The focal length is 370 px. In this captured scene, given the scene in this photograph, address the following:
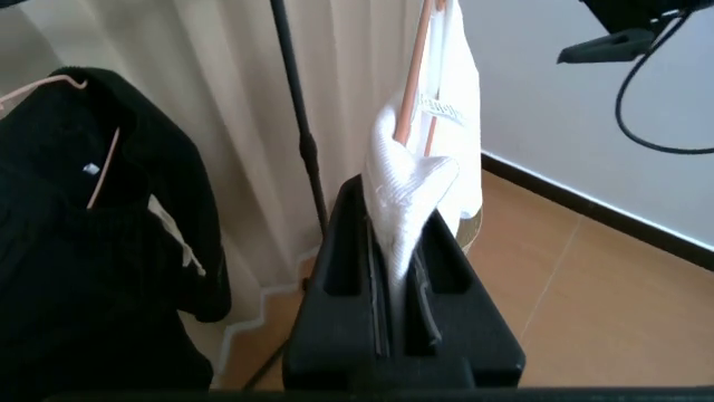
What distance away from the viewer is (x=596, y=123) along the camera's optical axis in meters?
1.144

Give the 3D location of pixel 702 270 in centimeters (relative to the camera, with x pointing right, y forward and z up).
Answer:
(118.6, 122.2, -23.9)

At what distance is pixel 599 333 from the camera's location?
112.9cm

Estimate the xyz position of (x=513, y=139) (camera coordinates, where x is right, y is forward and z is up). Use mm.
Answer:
(604, 1367, 235)

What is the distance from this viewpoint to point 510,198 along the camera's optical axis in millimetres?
1548

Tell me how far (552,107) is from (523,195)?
45.6cm

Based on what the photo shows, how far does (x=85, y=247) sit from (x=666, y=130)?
4.481ft

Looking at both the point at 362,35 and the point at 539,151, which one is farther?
the point at 539,151

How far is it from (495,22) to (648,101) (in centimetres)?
49.3

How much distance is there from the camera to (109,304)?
37.0 centimetres

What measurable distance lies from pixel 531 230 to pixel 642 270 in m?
0.373

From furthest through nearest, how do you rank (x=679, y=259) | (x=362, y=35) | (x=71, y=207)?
(x=679, y=259) → (x=362, y=35) → (x=71, y=207)

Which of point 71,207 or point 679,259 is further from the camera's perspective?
point 679,259

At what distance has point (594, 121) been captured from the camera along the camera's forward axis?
1.144 meters

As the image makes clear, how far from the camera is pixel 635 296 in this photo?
3.914ft

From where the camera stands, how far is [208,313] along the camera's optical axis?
2.189ft

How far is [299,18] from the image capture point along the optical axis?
2.357 ft

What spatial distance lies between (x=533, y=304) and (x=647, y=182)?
0.539 metres

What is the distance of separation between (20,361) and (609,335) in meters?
1.386

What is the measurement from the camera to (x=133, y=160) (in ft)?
1.464

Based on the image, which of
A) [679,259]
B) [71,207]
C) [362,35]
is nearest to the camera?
[71,207]

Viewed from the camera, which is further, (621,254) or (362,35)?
(621,254)

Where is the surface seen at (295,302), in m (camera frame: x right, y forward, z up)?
(-0.219, 1.334, -0.374)
